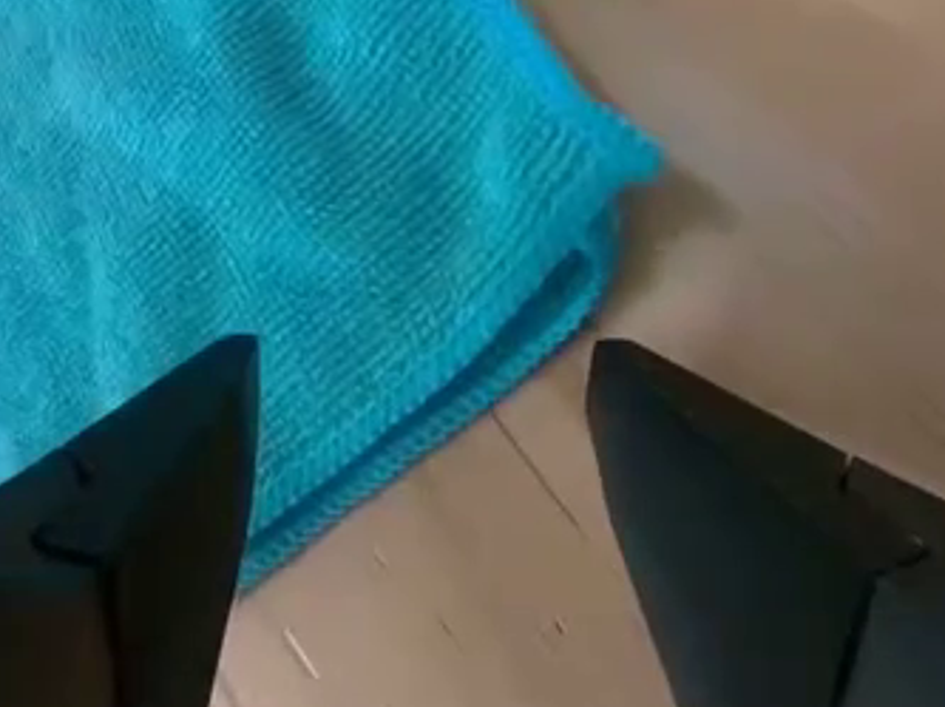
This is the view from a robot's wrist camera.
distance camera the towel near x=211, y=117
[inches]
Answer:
5.8 in
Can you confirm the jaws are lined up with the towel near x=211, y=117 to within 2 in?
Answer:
Yes
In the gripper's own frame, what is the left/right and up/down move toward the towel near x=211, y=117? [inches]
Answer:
1.3 in to the left, then 0.8 in up
